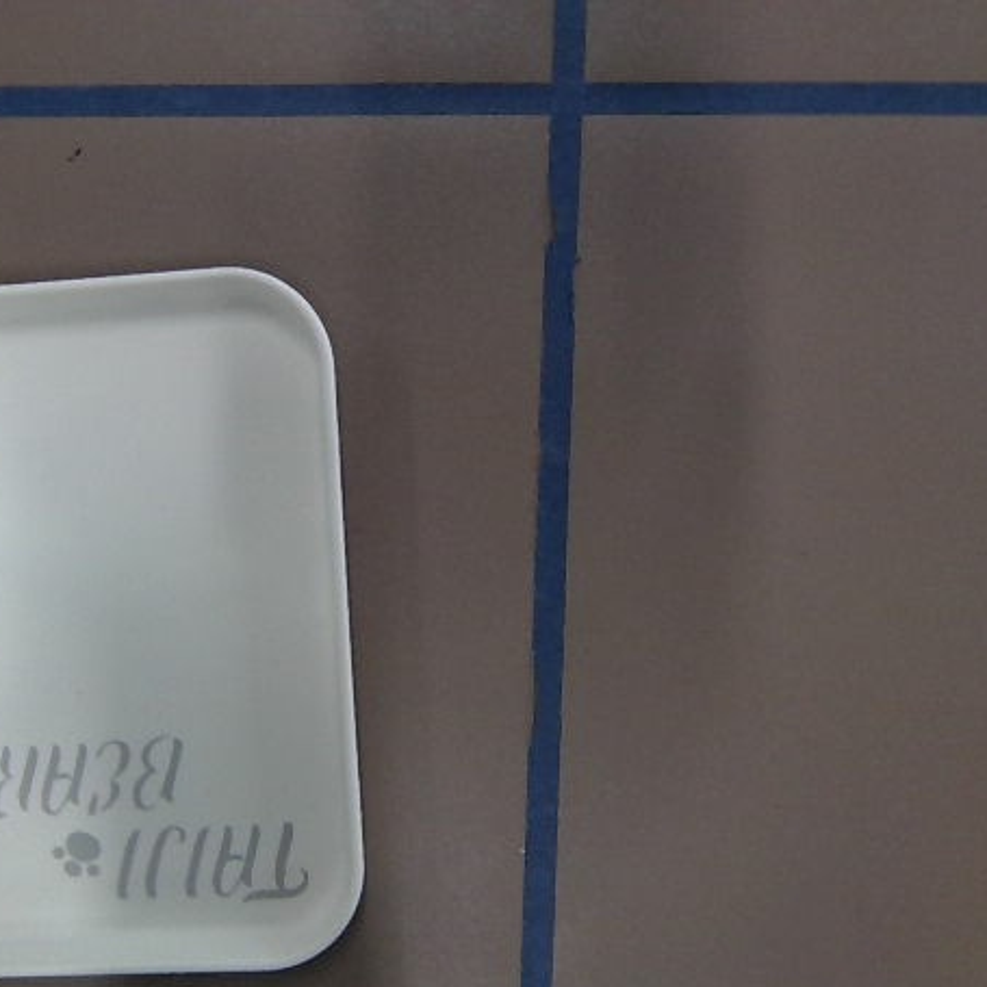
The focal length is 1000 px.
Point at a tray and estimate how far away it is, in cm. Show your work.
Position in the image: (111, 786)
Edge pixels: (11, 287), (27, 973)
Apparent size = √((27 - 11)² + (973 - 287)²) = 686 px
Real size ≈ 22.3 cm
Depth = focal length × real size / apparent size = 1000 × 22.3 / 686 = 32.5 cm
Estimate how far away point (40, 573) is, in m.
0.33
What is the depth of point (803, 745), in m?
0.32
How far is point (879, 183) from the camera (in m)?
0.31
